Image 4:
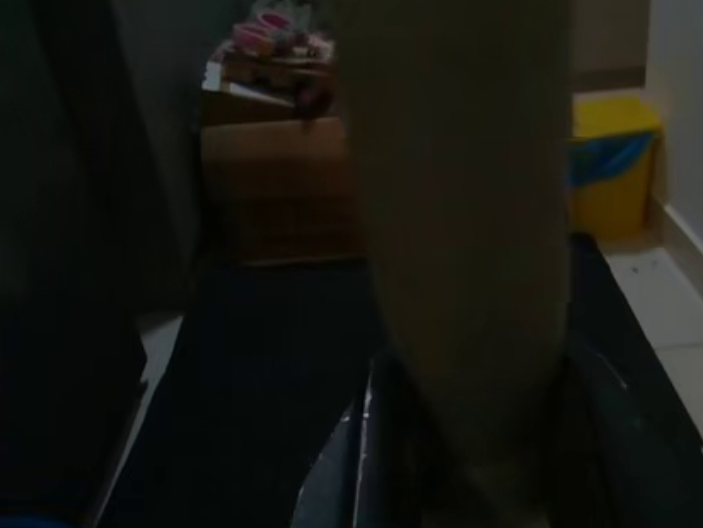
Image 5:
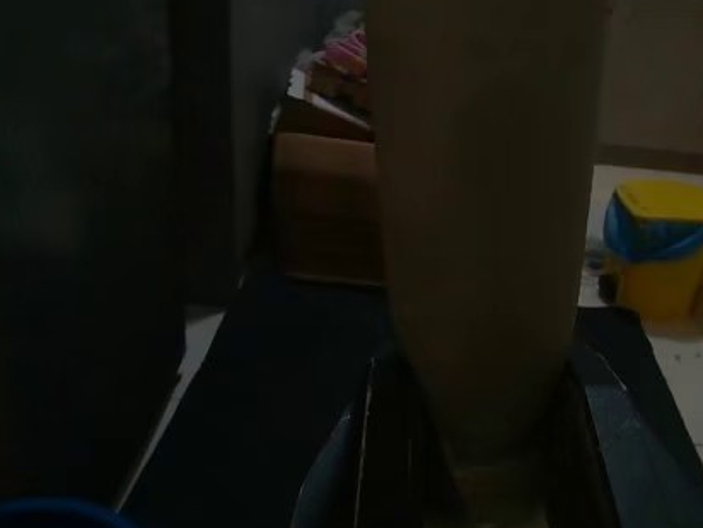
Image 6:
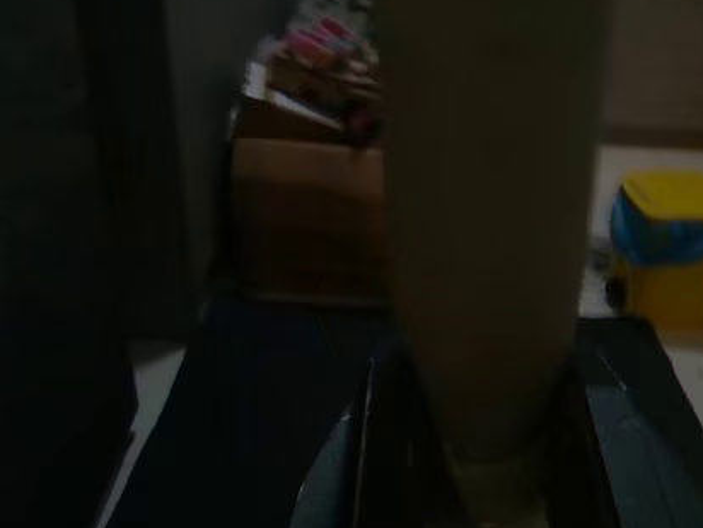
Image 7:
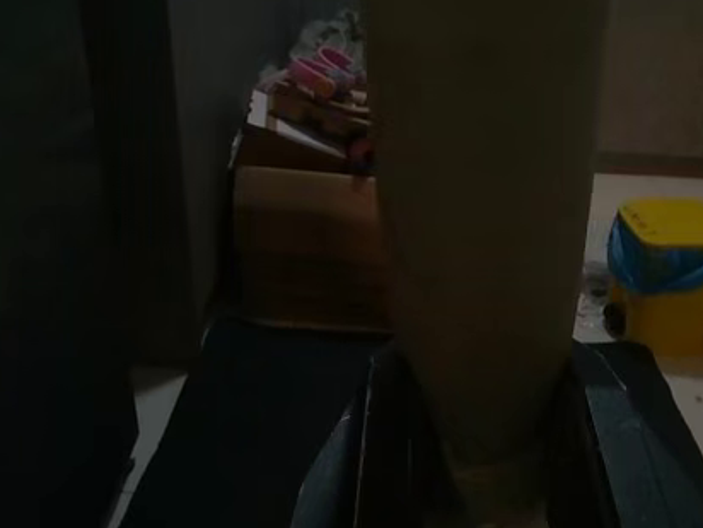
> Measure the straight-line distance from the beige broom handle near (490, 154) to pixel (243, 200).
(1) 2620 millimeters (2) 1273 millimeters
2
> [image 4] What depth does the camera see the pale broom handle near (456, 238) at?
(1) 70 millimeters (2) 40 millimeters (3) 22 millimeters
1
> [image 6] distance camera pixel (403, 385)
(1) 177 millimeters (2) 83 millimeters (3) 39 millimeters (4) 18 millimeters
2
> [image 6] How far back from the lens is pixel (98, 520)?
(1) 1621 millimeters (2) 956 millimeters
2
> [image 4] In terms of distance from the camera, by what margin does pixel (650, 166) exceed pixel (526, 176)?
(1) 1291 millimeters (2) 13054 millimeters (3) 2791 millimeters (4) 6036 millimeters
1
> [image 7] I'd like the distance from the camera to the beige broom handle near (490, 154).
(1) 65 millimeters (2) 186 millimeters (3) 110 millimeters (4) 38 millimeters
1
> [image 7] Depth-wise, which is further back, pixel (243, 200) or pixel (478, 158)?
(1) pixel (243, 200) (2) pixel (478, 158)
1
